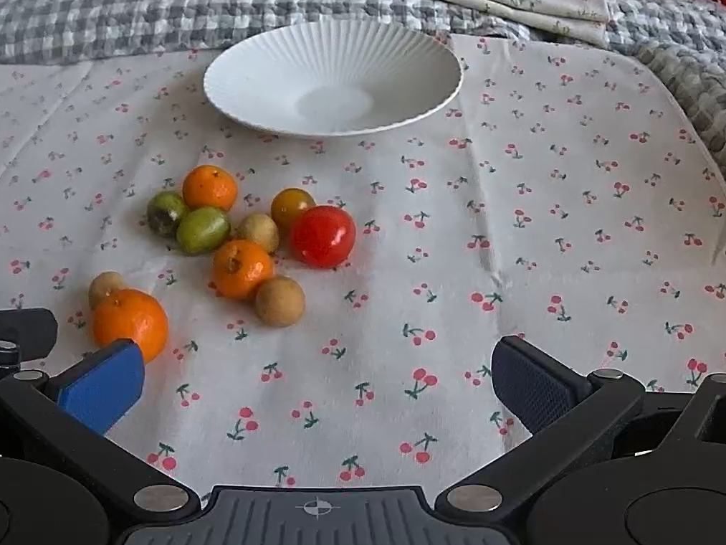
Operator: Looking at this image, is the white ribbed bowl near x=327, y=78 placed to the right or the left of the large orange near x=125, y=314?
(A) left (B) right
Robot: B
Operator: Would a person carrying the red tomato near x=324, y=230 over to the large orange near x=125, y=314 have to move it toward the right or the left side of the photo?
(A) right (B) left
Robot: B
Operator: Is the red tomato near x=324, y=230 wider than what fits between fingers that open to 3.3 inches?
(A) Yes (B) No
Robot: B
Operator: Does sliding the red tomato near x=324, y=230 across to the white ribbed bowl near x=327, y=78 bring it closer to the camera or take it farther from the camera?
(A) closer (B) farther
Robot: B
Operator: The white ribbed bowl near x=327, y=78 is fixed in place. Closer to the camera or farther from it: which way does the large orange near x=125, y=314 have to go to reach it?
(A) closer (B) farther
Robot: B
